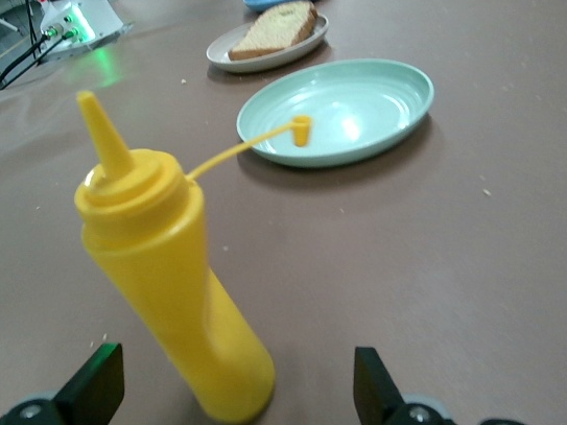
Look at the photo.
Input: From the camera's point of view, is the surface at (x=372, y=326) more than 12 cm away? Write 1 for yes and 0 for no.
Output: 1
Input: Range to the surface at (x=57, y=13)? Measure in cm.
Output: Approx. 96.0 cm
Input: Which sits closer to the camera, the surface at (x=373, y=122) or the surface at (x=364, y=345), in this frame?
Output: The surface at (x=364, y=345)
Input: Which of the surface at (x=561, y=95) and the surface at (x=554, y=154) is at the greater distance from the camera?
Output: The surface at (x=561, y=95)
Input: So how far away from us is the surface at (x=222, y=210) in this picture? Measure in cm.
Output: Approx. 36.3 cm
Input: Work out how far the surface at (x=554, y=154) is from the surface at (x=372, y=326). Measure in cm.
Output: Approx. 20.9 cm
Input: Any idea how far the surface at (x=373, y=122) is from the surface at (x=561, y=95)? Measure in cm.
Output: Approx. 16.9 cm
